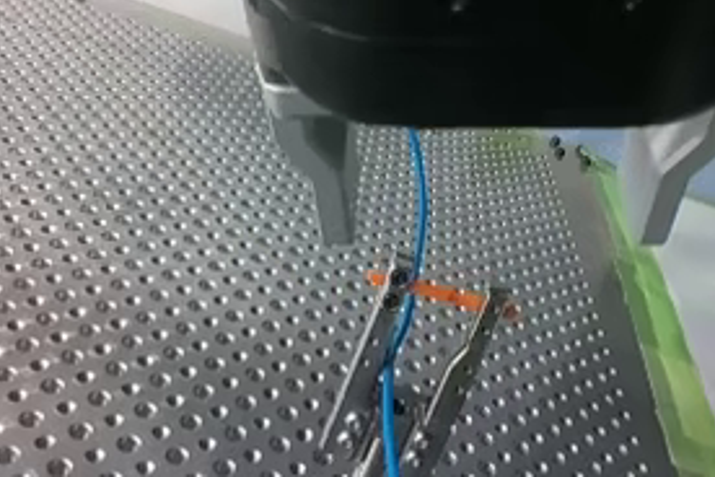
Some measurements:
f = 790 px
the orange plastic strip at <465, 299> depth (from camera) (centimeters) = 20
